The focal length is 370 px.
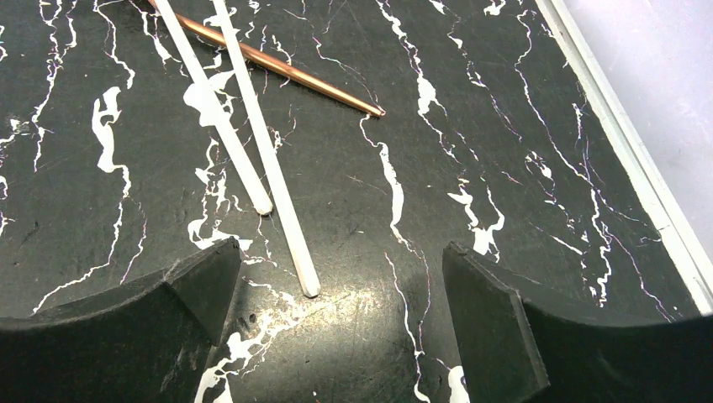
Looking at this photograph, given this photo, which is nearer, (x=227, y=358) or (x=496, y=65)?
(x=227, y=358)

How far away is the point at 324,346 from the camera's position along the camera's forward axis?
16.1cm

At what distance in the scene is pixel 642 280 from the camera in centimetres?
19.5

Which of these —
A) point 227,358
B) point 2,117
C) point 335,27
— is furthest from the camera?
point 335,27

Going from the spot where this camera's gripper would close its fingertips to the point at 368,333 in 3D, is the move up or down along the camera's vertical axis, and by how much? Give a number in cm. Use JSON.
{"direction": "down", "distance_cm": 4.1}

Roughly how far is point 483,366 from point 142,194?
0.166 meters

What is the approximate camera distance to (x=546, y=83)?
0.790ft

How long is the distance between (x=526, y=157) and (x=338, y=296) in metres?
0.138

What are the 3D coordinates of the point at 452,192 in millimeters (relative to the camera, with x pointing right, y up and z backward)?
(52, 7, -199)

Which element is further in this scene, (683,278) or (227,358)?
(683,278)

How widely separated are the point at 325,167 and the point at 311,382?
0.104 meters

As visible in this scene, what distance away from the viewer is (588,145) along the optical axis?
22.5cm

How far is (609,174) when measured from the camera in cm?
21.9

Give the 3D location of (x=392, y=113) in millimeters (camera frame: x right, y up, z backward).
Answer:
(21, 54, -214)

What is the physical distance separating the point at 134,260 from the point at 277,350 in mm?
77

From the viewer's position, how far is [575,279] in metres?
0.190

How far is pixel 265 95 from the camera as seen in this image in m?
0.207

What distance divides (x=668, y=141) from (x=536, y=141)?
100 mm

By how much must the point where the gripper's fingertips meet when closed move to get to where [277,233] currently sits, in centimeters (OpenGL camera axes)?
(-3.1, 0.4, -2.8)

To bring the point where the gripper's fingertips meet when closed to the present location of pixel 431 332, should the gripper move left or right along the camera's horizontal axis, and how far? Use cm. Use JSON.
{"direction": "right", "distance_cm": 4.3}

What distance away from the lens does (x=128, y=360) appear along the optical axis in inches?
3.03

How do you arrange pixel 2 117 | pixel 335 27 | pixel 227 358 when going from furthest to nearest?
pixel 335 27 > pixel 2 117 > pixel 227 358

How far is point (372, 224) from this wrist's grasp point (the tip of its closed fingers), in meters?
0.040

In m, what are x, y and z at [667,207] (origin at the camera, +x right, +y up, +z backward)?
(0.190, -0.002, -0.221)

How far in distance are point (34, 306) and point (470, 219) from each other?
0.668ft

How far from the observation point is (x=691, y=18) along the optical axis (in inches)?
8.84
